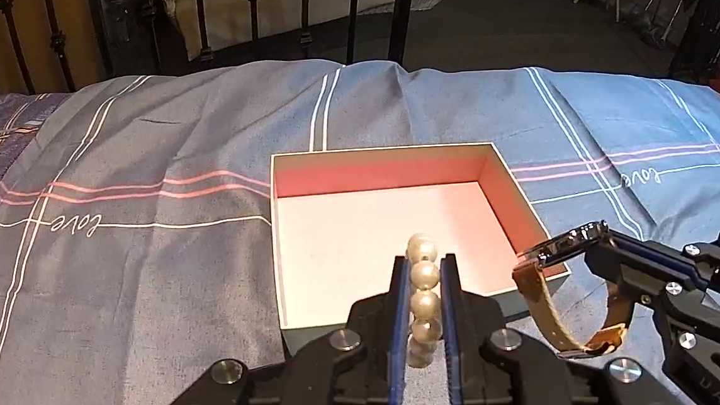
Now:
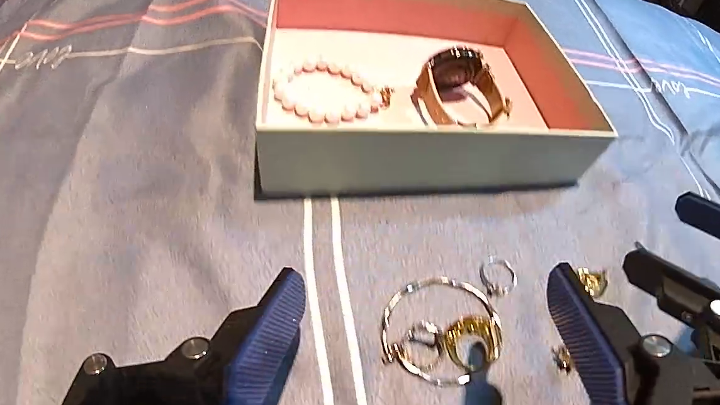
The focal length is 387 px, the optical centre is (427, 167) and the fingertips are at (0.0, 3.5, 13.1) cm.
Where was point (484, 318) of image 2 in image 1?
out of view
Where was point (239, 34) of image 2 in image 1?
[248, 212]
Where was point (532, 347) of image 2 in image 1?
out of view
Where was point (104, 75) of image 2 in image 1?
[138, 248]
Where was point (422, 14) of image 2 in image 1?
[402, 171]
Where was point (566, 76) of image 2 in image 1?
[526, 216]
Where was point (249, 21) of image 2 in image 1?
[254, 195]
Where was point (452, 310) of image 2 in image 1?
out of view
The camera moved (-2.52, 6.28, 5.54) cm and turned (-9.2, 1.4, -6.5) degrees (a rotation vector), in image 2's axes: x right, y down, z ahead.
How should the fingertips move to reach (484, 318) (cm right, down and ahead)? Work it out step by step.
In image 1: out of view, so can't triangulate
Depth ≈ 16.6 cm
Right of the camera ≈ 2.6 cm
Down from the camera ≈ 6.9 cm
Offset = (right, down, depth) - fingertips = (2.6, 6.9, 16.6) - (0.0, 3.5, 13.1) = (2.6, 3.4, 3.5) cm
Between the fingers? no
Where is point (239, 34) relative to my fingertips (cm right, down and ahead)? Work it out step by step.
In image 1: (248, 212)
Lens distortion: too large to triangulate
Depth ≈ 22.9 cm
Right of the camera ≈ -12.7 cm
Down from the camera ≈ -9.0 cm
Offset = (right, down, depth) - fingertips = (-12.7, -9.0, 22.9) - (0.0, 3.5, 13.1) = (-12.7, -12.5, 9.8) cm
Between the fingers? no
